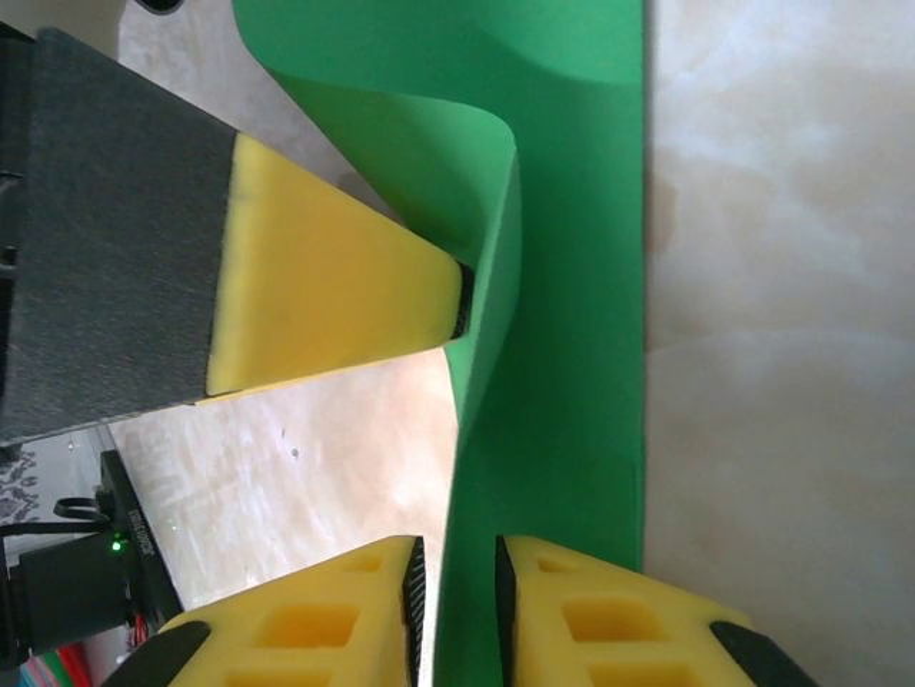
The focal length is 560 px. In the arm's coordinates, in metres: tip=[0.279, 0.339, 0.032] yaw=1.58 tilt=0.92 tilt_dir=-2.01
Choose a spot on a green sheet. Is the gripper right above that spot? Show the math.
Green sheet: at (481, 158)
Spot straight below the gripper: (490, 550)
Error right in the picture: about -0.001 m
Error up in the picture: about 0.067 m
Picture right, in the arm's axes = (cos(yaw), sin(yaw)) = (cos(1.58), sin(1.58)) = (-0.009, 1.000)
Picture up, in the arm's axes = (-sin(yaw), cos(yaw)) = (-1.000, -0.009)
Move = error right * picture right + error up * picture up = -0.001 * (-0.009, 1.000) + 0.067 * (-1.000, -0.009) = (-0.067, -0.002) m
New position = tip + move = (0.279, 0.339) + (-0.067, -0.002) = (0.212, 0.337) m
Distance to move = sqrt((-0.067)^2 + (-0.002)^2) = 0.067 m
Lined up (within 0.02 m)? 0.067 >= 0.02, so no
